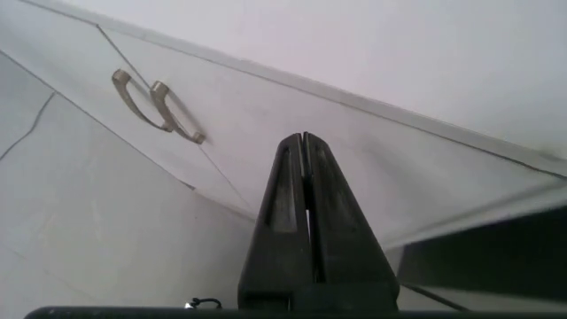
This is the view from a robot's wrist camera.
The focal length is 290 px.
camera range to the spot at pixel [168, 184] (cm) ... 81.6
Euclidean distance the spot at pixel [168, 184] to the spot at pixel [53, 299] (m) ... 0.416
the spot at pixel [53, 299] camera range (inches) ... 29.9
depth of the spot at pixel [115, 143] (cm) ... 87.6
